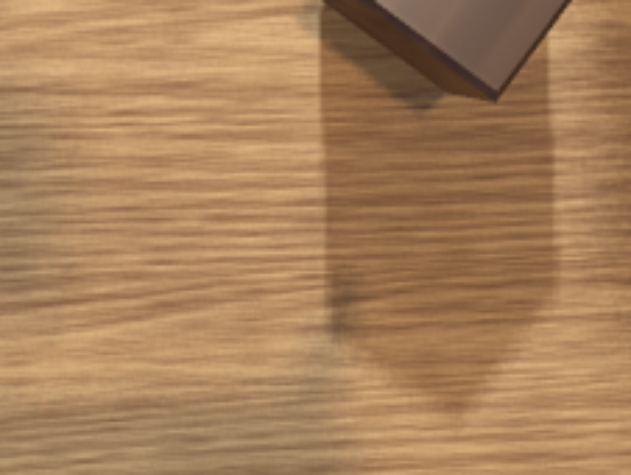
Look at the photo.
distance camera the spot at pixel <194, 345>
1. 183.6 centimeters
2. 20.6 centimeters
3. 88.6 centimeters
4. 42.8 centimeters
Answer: 2
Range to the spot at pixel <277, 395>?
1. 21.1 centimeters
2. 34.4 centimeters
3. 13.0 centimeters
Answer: 1
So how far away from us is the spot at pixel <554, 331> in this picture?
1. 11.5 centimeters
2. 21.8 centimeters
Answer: 2
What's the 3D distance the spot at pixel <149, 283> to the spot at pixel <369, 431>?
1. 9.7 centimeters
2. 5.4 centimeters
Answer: 2
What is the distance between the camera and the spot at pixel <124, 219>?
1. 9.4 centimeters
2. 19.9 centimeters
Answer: 2
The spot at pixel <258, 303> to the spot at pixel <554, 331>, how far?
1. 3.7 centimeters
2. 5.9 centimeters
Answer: 2
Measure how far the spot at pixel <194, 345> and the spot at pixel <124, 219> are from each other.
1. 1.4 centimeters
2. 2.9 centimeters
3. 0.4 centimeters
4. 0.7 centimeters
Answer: 2
